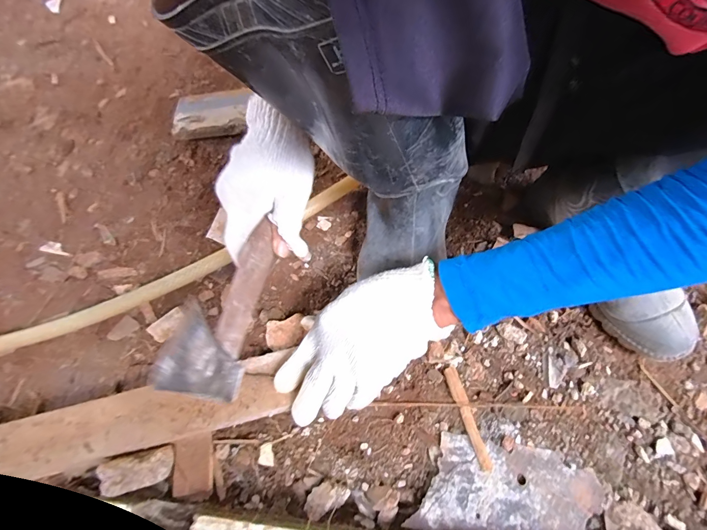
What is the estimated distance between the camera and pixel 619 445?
346mm

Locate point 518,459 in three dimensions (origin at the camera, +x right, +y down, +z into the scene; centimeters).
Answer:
(16.2, 19.1, 33.3)

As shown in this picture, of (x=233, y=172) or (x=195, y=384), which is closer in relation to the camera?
(x=195, y=384)

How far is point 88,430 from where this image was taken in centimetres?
32.8

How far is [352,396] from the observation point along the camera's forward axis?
0.308m

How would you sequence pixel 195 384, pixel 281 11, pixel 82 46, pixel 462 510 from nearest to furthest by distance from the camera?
pixel 281 11 < pixel 195 384 < pixel 462 510 < pixel 82 46

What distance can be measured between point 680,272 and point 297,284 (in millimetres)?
347

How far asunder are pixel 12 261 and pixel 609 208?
69.6cm

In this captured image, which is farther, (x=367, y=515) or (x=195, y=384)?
(x=367, y=515)

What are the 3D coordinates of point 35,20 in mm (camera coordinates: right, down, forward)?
(-632, -487, 672)

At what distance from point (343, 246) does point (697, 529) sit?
17.84 inches

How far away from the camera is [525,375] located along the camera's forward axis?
0.374 m

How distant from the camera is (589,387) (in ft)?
1.212

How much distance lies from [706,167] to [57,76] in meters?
0.888

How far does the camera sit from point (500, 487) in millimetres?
319

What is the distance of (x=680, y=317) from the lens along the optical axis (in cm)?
34.8

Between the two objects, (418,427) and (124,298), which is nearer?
(418,427)

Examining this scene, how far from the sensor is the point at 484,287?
27.3 centimetres

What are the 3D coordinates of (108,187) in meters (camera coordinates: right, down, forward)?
(-0.365, -0.116, 0.504)

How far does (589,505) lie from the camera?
31.5 cm

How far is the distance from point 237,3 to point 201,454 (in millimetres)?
377

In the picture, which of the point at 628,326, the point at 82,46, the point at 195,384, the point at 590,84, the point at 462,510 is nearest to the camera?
the point at 195,384

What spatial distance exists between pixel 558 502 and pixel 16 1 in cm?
124.3
